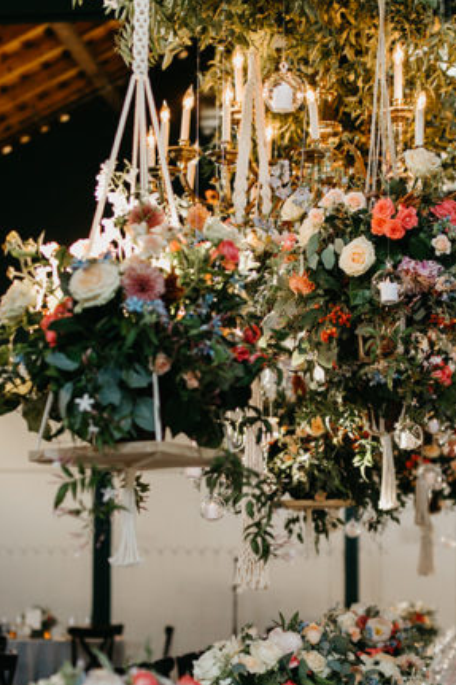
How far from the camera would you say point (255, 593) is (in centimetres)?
1513

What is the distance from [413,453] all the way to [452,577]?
30.9 ft

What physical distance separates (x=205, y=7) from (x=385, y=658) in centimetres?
221

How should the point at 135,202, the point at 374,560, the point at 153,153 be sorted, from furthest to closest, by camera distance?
1. the point at 374,560
2. the point at 153,153
3. the point at 135,202

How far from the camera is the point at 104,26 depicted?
13632mm

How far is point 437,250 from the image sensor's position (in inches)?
168

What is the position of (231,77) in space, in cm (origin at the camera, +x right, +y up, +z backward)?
(1, 91, -520)

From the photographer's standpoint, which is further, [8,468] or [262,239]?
[8,468]

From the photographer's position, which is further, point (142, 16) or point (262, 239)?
point (262, 239)

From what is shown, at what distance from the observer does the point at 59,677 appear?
2246 mm

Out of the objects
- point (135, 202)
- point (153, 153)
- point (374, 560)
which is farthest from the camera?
point (374, 560)

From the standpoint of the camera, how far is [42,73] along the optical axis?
15063 mm

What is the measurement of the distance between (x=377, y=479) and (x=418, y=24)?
5.38 ft

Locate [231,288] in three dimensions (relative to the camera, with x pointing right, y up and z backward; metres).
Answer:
(0.01, 0.10, -2.82)

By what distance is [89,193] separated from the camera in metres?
15.5

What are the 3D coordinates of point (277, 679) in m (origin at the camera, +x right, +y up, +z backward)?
(0.11, -0.78, -3.38)

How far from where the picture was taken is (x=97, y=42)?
14.5 meters

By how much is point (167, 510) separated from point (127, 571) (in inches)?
30.8

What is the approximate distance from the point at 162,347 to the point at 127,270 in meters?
0.15

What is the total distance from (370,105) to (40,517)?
10736mm

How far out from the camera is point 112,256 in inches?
120

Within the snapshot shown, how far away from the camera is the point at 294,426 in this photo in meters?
4.92
